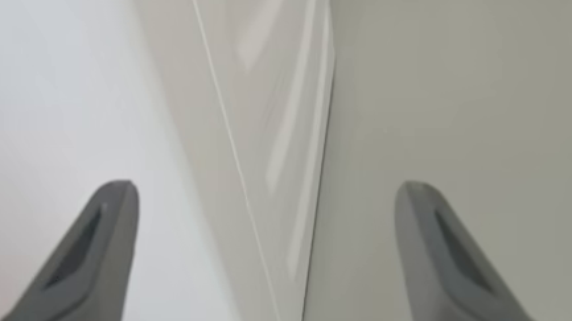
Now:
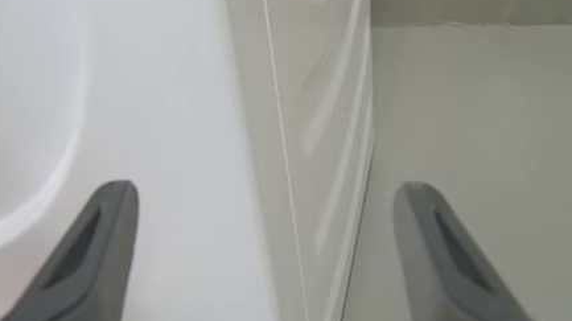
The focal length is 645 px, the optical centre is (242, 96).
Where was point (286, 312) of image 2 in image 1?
[231, 264]
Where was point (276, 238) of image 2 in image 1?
[208, 175]
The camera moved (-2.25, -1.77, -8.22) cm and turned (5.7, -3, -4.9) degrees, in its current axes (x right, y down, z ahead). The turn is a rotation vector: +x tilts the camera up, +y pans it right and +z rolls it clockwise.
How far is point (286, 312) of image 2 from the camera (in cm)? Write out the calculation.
Same point in image 1: (231, 264)
Lens distortion: small
With the camera's turn undone = (231, 264) rotated by (-5.7, 3, 4.9) degrees = (247, 334)
Parallax in x = 247 - 286 = -39 px
Pixels from centre = 247 - 242 = 5 px
Depth = (focal length * move right - pixels from centre * move ahead) / parallax = (645 * (-2.25) - 5 * (-8.22)) / (-39) = (-1451.25 - (-41.1)) / (-39) = -1410.15 / (-39) = 36.2 cm
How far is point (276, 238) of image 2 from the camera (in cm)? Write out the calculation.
Same point in image 1: (208, 175)
Lens distortion: small
With the camera's turn undone = (208, 175) rotated by (-5.7, 3, 4.9) degrees = (232, 239)
Parallax in x = 232 - 276 = -44 px
Pixels from centre = 232 - 242 = -10 px
Depth = (focal length * move right - pixels from centre * move ahead) / parallax = (645 * (-2.25) - (-10) * (-8.22)) / (-44) = (-1451.25 - 82.2) / (-44) = -1533.45 / (-44) = 34.9 cm
